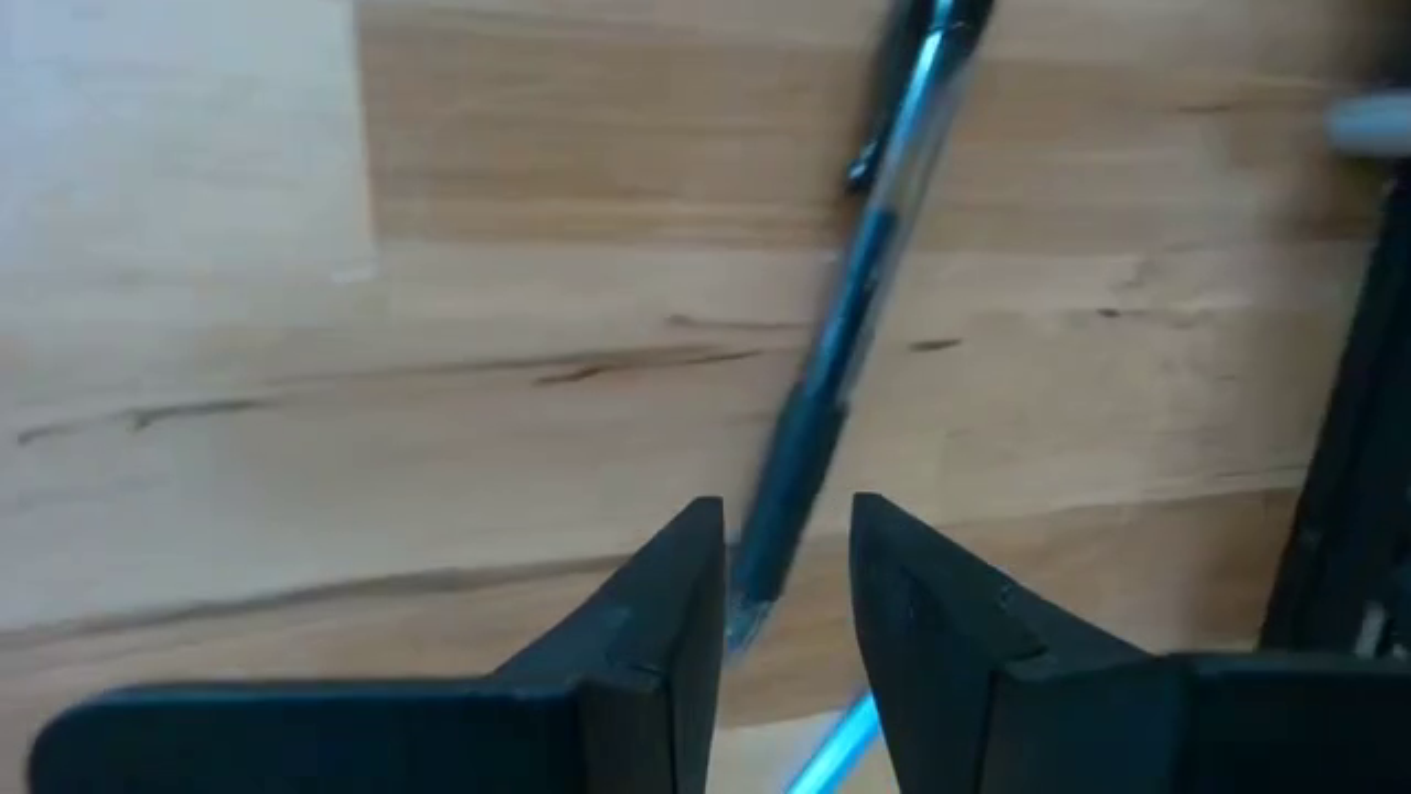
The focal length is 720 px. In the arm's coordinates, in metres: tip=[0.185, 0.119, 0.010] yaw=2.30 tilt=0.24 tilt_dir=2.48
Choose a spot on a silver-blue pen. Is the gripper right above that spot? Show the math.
Silver-blue pen: at (849, 331)
Going straight down, the gripper lands at: (736, 446)
Error right in the picture ≈ 0.020 m
Error up in the picture ≈ 0.022 m
Picture right, in the arm's axes = (cos(yaw), sin(yaw)) = (cos(2.30), sin(2.30)) = (-0.666, 0.746)
Picture up, in the arm's axes = (-sin(yaw), cos(yaw)) = (-0.746, -0.666)
Move = error right × picture right + error up × picture up = 0.020 × (-0.666, 0.746) + 0.022 × (-0.746, -0.666) = (-0.030, 0.000) m
Target = tip + move = (0.185, 0.119) + (-0.030, 0.000) = (0.155, 0.119) m
Distance to move = √((-0.030)² + 0.000²) = 0.030 m
Lined up (within 0.02 m)? 0.030 ≥ 0.02, so no
